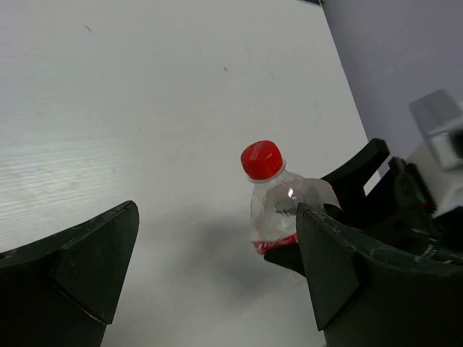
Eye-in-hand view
Input: What is the lateral distance, with direction, from the gripper tips to the red label located at (262, 246)?
Output: right by 3.6 centimetres
Input: Need depth of the red label located at (262, 246) from the camera.
Output: 24.0 centimetres
